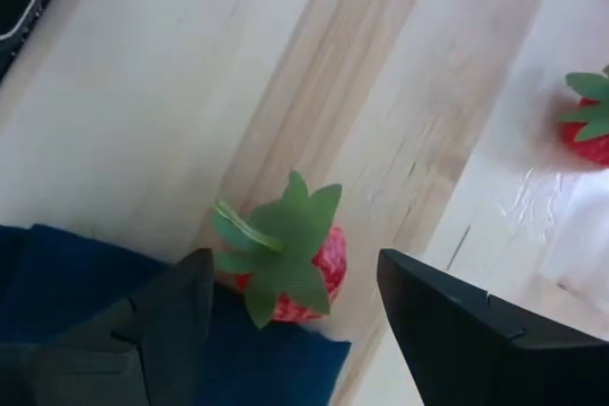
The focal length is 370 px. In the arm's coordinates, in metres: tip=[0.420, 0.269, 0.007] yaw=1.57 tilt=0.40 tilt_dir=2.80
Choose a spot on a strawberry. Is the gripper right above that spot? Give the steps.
Strawberry: pixel (290, 262)
Where the gripper would land: (307, 265)
Error right in the picture ≈ -0.005 m
Error up in the picture ≈ 0.001 m
Picture right, in the arm's axes = (cos(yaw), sin(yaw)) = (cos(1.57), sin(1.57)) = (0.001, 1.000)
Picture up, in the arm's axes = (-sin(yaw), cos(yaw)) = (-1.000, 0.001)
Move = error right × picture right + error up × picture up = -0.005 × (0.001, 1.000) + 0.001 × (-1.000, 0.001) = (-0.001, -0.005) m
Goal = tip + move = (0.420, 0.269) + (-0.001, -0.005) = (0.419, 0.264) m
Distance to move = √((-0.001)² + (-0.005)²) = 0.005 m
Lined up (within 0.02 m)? 0.005 < 0.02, so yes
